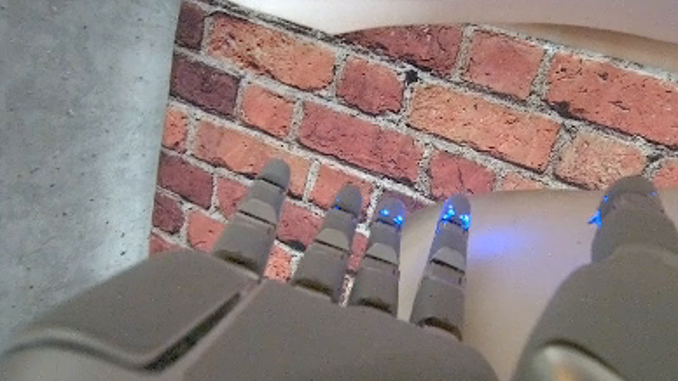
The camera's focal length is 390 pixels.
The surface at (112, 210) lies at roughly 74.3 cm from the camera.
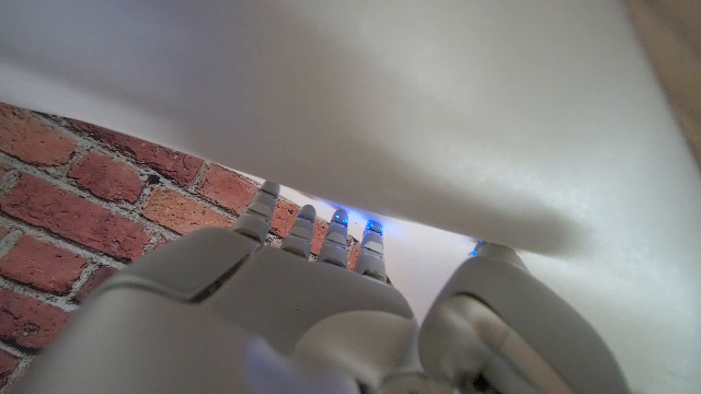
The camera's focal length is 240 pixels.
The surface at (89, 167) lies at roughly 37.6 cm from the camera.
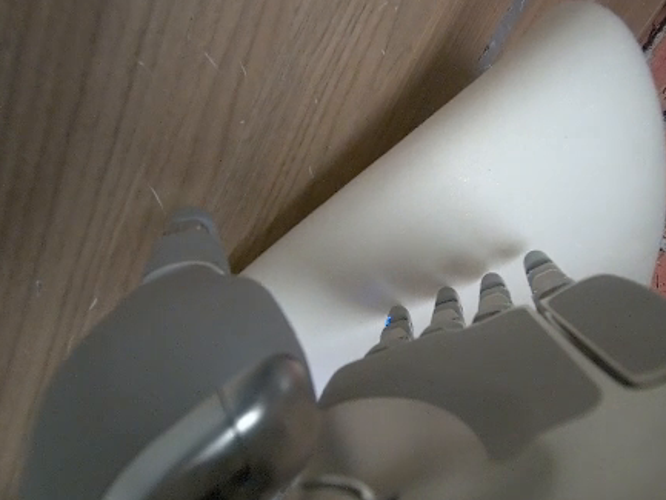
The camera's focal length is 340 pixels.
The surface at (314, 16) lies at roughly 17.5 cm from the camera.
